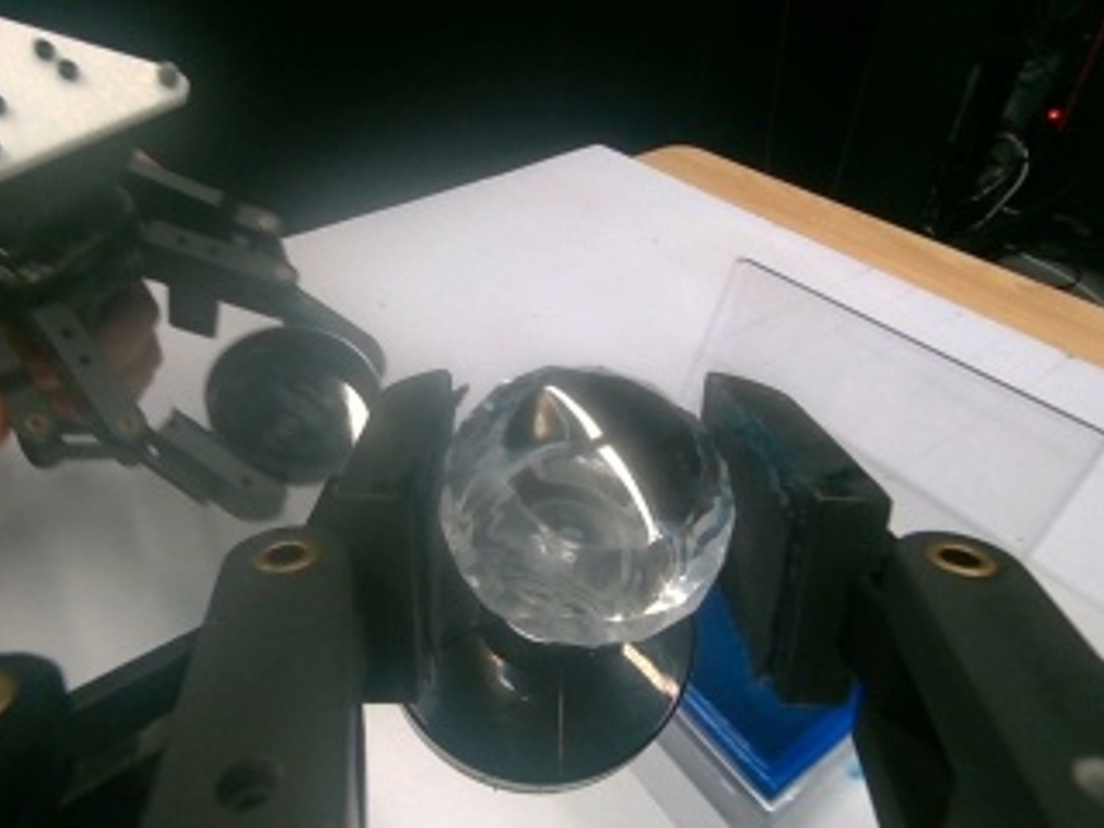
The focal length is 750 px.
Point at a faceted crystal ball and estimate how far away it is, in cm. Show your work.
Location: (584, 491)
Endpoints: (443, 508), (733, 508)
Size in the image = 733 - 443 = 290 px
Real size ≈ 3.4 cm
Distance = focal length × real size / size in the image = 750 × 3.4 / 290 = 8.8 cm
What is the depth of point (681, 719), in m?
0.236
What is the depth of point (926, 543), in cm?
7.3
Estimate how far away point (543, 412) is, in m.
0.093
